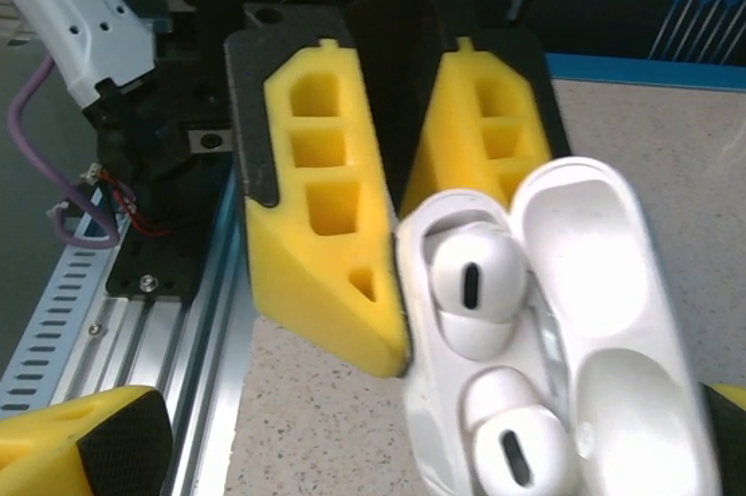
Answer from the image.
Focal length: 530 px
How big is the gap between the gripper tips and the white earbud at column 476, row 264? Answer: Distance is 3.1 cm.
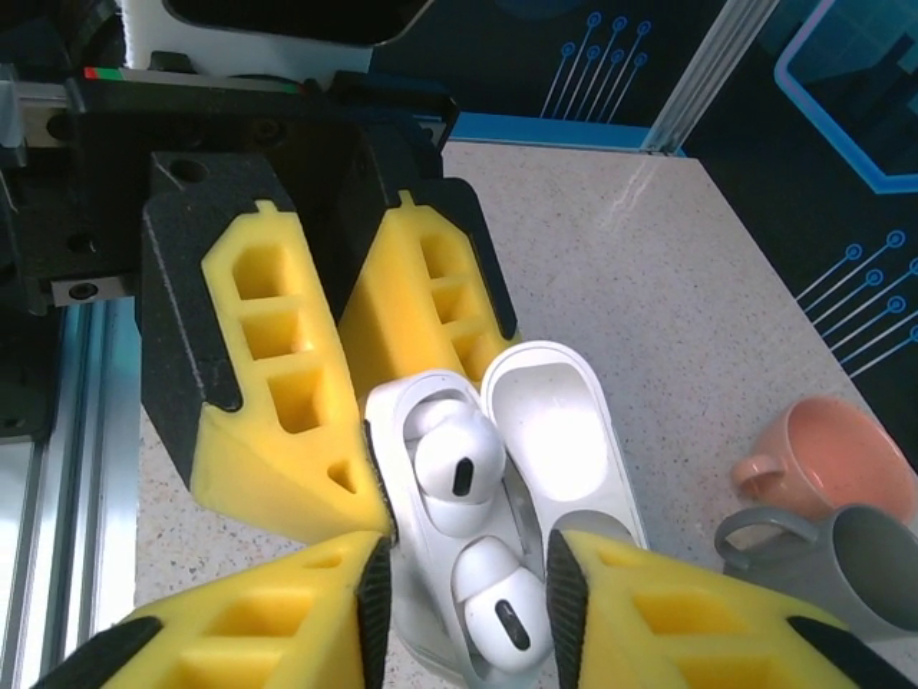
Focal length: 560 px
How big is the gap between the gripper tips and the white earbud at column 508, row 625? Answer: Distance is 1.2 cm.
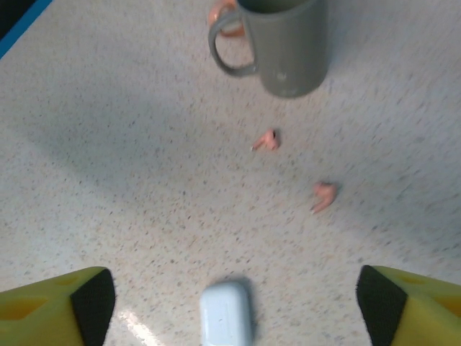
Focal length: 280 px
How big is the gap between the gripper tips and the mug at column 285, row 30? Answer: Distance is 21.3 cm.
